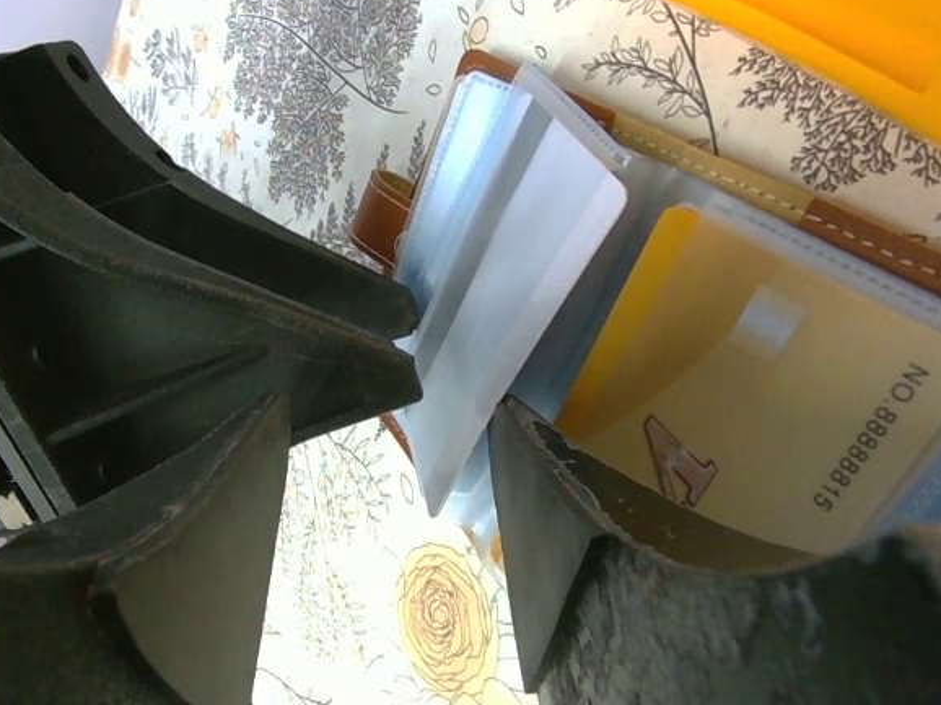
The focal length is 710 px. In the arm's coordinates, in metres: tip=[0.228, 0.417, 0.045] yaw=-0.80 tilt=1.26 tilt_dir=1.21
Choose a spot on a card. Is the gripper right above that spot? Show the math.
Card: at (770, 394)
Going straight down, the gripper lands at: (513, 412)
Error right in the image ≈ 0.066 m
Error up in the image ≈ 0.001 m
Image right, in the arm's axes = (cos(yaw), sin(yaw)) = (cos(-0.80), sin(-0.80)) = (0.697, -0.717)
Image up, in the arm's axes = (-sin(yaw), cos(yaw)) = (0.717, 0.697)
Move = error right * image right + error up * image up = 0.066 * (0.697, -0.717) + 0.001 * (0.717, 0.697) = (0.047, -0.047) m
Goal = tip + move = (0.228, 0.417) + (0.047, -0.047) = (0.275, 0.370) m
Length of the move = sqrt(0.047^2 + (-0.047)^2) = 0.066 m
Lined up (within 0.02 m)? 0.066 >= 0.02, so no
